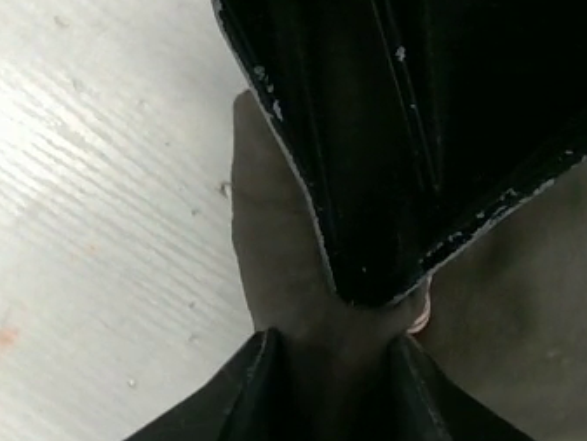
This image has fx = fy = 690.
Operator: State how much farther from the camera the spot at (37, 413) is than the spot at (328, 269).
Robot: 5 centimetres
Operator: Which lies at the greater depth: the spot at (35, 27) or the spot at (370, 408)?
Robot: The spot at (35, 27)
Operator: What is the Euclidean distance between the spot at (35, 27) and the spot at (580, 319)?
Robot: 15 centimetres
